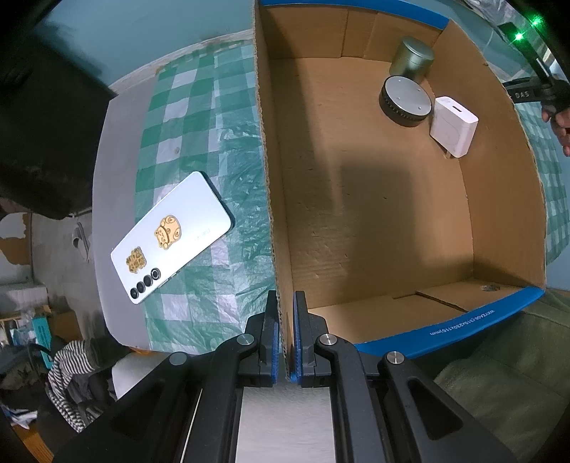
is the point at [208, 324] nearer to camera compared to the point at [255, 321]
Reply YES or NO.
NO

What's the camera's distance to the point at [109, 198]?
roughly 21.8 cm

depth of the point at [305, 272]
roughly 19.8 cm

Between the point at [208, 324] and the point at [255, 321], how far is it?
roughly 13.9 cm

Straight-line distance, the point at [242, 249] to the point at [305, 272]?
roughly 6.3 cm

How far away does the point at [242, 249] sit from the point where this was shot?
roughly 20.5 cm

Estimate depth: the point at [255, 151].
roughly 20.7 cm

